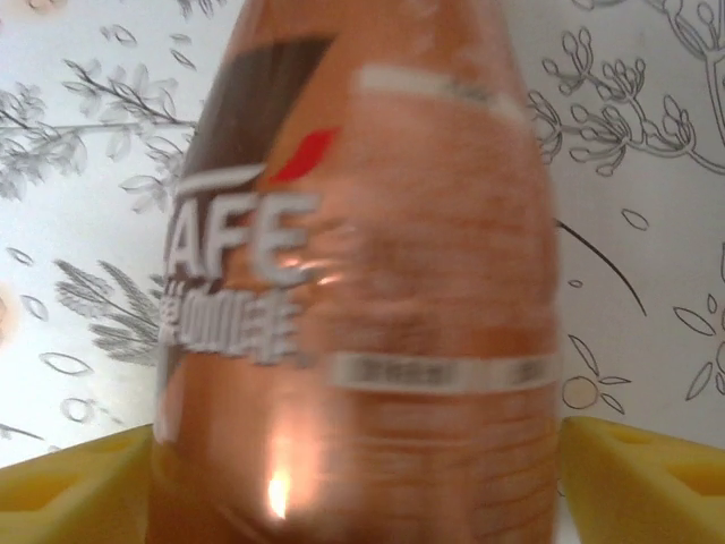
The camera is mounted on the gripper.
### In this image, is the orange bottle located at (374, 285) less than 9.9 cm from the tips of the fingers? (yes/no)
yes

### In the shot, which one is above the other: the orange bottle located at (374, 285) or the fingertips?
the orange bottle located at (374, 285)

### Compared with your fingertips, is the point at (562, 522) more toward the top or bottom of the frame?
bottom

